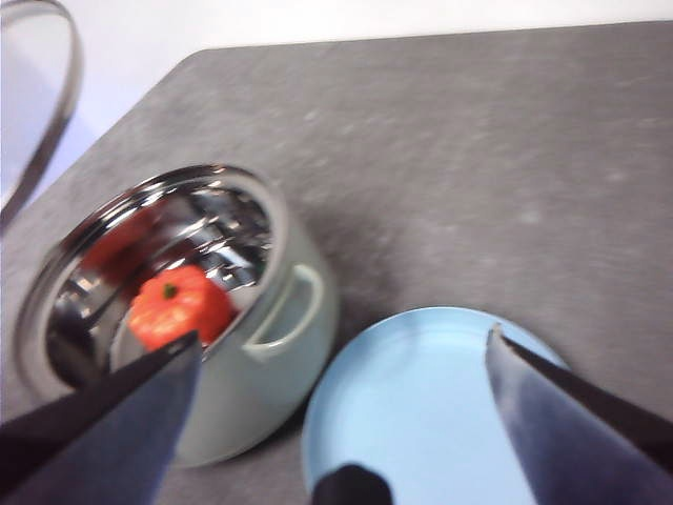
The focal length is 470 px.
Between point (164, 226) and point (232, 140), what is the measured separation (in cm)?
29.4

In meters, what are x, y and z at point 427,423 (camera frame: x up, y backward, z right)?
(-0.130, -0.359, 0.062)

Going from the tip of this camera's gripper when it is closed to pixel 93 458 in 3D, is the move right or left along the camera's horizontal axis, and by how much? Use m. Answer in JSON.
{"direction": "left", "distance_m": 0.043}

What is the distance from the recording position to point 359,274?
0.475m

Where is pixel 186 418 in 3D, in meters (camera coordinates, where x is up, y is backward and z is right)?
(-0.041, -0.117, -0.039)

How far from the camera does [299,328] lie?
30.6cm

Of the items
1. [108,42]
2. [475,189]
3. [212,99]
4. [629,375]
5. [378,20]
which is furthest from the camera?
[108,42]

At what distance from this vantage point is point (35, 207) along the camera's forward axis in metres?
0.782

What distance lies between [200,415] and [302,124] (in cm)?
46.8

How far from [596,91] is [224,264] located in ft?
1.468

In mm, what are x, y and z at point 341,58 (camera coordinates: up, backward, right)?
(313, -773, -6)

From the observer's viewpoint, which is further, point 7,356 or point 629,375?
point 7,356

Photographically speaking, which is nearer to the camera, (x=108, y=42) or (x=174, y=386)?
(x=174, y=386)

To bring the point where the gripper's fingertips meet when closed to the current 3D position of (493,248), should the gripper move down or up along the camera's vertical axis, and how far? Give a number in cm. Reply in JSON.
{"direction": "up", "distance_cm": 2.8}

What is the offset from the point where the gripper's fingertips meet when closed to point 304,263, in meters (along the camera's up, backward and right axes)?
(0.016, -0.221, -0.030)

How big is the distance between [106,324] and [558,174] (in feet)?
1.486

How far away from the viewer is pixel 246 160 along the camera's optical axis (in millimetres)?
669

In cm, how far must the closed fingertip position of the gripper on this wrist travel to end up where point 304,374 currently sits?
24.5

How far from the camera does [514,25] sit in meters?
0.663

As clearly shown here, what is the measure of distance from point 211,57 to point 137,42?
8.84 inches

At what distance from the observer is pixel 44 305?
40.0 centimetres

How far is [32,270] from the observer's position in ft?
2.182

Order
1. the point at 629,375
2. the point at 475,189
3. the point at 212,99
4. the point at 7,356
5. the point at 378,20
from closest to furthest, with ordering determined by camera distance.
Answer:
1. the point at 629,375
2. the point at 475,189
3. the point at 7,356
4. the point at 378,20
5. the point at 212,99

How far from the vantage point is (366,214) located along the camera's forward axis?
52.5cm

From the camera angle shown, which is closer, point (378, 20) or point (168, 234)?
point (168, 234)

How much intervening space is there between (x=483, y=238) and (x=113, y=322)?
35.4 cm

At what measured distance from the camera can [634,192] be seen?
430mm
